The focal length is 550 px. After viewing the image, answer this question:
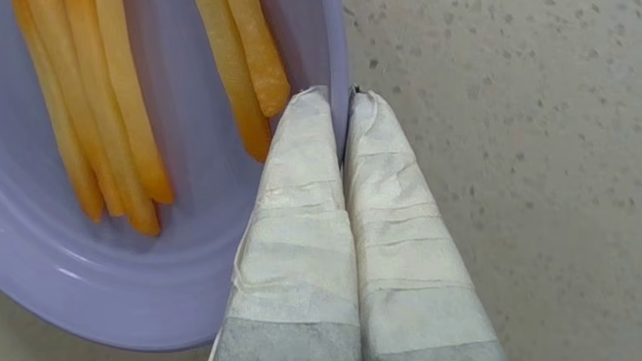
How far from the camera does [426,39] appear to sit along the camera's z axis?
0.647ft

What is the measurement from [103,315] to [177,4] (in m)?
0.11

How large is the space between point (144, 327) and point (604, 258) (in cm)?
18.4

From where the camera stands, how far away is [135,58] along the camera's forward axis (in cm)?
18.2

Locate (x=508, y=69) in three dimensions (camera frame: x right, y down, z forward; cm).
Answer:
(6.8, -4.0, 20.1)

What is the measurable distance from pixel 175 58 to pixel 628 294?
0.21 m

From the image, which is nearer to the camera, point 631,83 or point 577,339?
point 631,83

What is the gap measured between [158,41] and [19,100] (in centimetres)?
6.8

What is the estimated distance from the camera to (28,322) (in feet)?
0.87

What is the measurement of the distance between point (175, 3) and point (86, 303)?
0.372ft

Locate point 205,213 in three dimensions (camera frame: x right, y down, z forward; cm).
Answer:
(-4.1, 1.1, 19.1)

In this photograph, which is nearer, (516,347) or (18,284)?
(18,284)

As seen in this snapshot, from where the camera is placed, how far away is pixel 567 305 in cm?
24.8

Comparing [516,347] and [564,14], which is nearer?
[564,14]

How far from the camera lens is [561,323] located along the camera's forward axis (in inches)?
9.98

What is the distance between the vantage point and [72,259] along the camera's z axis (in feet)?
0.68

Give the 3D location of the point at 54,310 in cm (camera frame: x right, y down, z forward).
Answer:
(-9.9, 4.8, 20.0)

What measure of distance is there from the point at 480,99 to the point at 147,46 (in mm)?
122

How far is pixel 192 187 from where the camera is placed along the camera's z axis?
191 millimetres

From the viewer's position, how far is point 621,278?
0.24 meters

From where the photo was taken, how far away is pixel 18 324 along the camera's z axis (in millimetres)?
267
